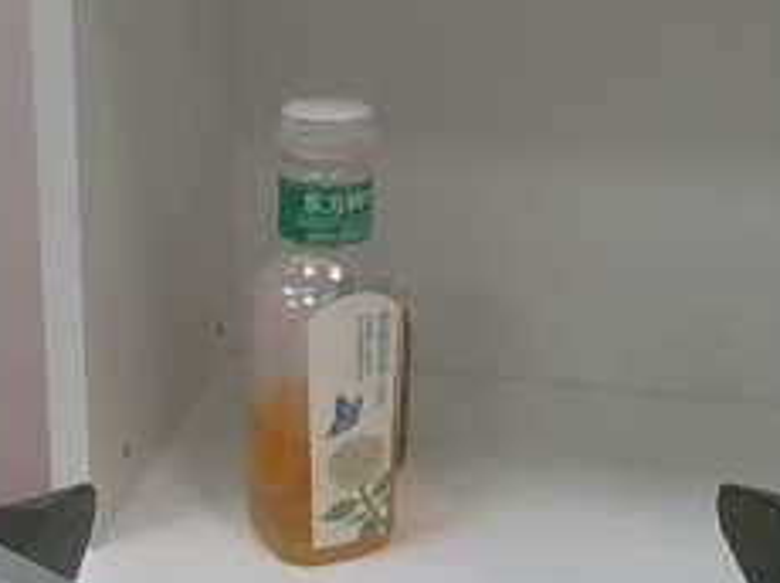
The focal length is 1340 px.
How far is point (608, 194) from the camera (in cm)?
75.5
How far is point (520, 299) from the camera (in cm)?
78.2
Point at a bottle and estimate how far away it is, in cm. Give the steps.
Position in the image: (323, 442)
Edge pixels: (322, 561), (336, 100)
Size in pixels = sqrt((336 - 322)^2 + (561 - 100)^2) = 461 px
Actual size: about 20.5 cm
Distance = focal length * actual size / size in pixels = 1340 * 20.5 / 461 = 59.6 cm
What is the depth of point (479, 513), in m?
0.647
